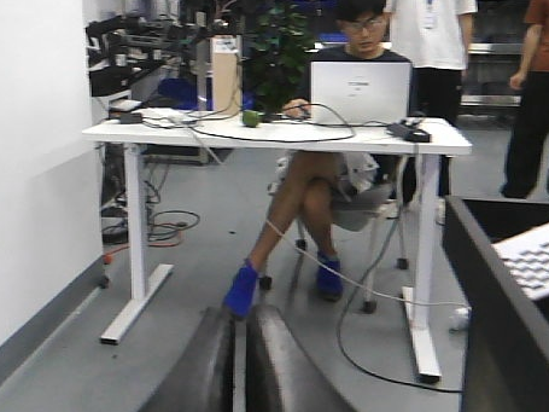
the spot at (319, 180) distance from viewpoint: 2.29 metres
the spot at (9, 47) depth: 1.74 metres
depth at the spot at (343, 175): 2.36 metres
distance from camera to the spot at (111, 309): 2.32 metres
